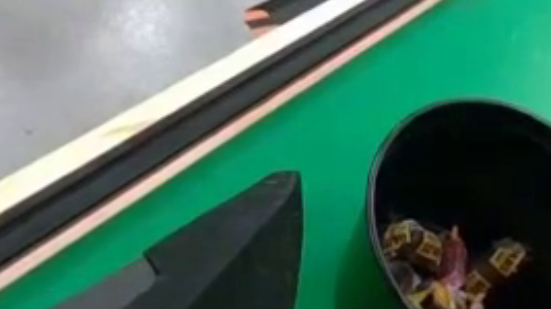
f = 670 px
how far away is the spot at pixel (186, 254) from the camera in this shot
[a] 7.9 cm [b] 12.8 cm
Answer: a
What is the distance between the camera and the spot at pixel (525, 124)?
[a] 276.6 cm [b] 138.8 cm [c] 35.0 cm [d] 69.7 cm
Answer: c
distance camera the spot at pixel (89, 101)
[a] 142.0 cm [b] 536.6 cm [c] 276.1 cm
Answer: a
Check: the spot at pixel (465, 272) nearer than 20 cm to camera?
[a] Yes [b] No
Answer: b
